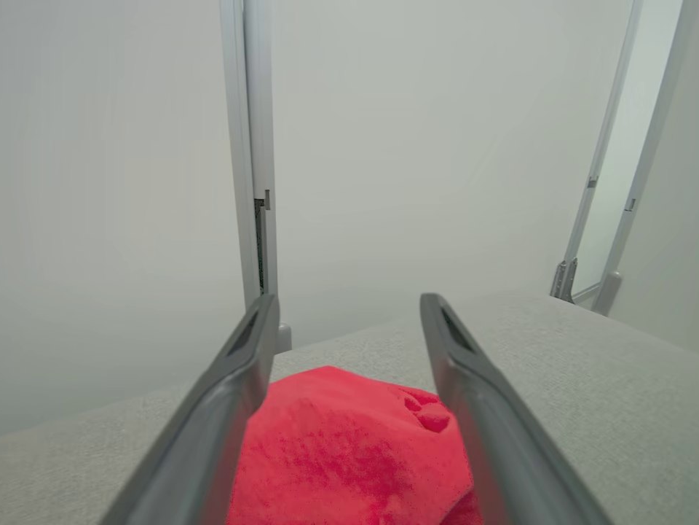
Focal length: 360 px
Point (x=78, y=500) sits 22.4 cm from the camera.
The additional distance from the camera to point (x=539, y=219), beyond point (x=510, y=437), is 94.4 cm.
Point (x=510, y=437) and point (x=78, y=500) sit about 29.4 cm from each other.
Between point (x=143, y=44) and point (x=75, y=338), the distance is 40.7 cm.
